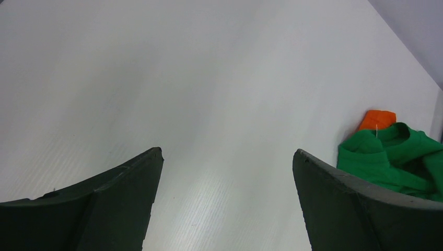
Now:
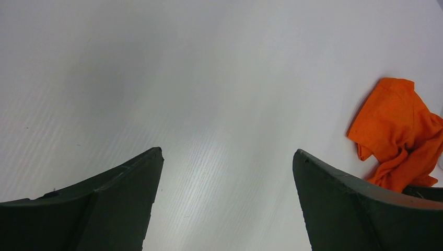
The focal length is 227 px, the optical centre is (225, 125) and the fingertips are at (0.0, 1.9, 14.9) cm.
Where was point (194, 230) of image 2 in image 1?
[200, 239]
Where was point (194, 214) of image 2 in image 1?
[200, 223]
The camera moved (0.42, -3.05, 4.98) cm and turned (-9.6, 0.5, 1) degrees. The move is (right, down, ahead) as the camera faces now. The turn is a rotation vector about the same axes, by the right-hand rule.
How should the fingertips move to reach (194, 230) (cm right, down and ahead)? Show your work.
Same point in image 1: (200, 239)
Lens distortion: small
Corrected for the turn = (200, 239) rotated by (9.6, -0.5, -1) degrees = (201, 195)
Parallax in y = 195 − 230 = -35 px
Pixels from centre = 195 − 125 = 70 px
Depth = (focal length × move down − pixels from centre × move ahead) ÷ parallax = (227 × (-3.05) − 70 × 4.98) ÷ (-35) = (-692.35 − 348.6) ÷ (-35) = -1040.95 ÷ (-35) = 29.7 cm
Right of the camera = (x − centre x) × depth ÷ focal length = (194 − 225) × 29.7 ÷ 227 = -4.1 cm
Down from the camera = (y − centre y) × depth ÷ focal length = (230 − 125) × 29.7 ÷ 227 = 13.7 cm
From the fingertips = (right, down, depth) − fingertips = (-4.1, 13.7, 29.7) − (0.0, 1.9, 14.9) = (-4.1, 11.8, 14.8) cm
Between the fingers? no
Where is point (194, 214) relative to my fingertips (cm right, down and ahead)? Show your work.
Same point in image 1: (200, 223)
Lens distortion: small
Corrected for the turn = (200, 223) rotated by (9.6, -0.5, -1) degrees = (201, 181)
Parallax in y = 181 − 214 = -33 px
Pixels from centre = 181 − 125 = 56 px
Depth = (focal length × move down − pixels from centre × move ahead) ÷ parallax = (227 × (-3.05) − 56 × 4.98) ÷ (-33) = (-692.35 − 278.88) ÷ (-33) = -971.23 ÷ (-33) = 29.4 cm
Right of the camera = (x − centre x) × depth ÷ focal length = (194 − 225) × 29.4 ÷ 227 = -4.0 cm
Down from the camera = (y − centre y) × depth ÷ focal length = (214 − 125) × 29.4 ÷ 227 = 11.5 cm
From the fingertips = (right, down, depth) − fingertips = (-4.0, 11.5, 29.4) − (0.0, 1.9, 14.9) = (-4.0, 9.6, 14.5) cm
Between the fingers? no
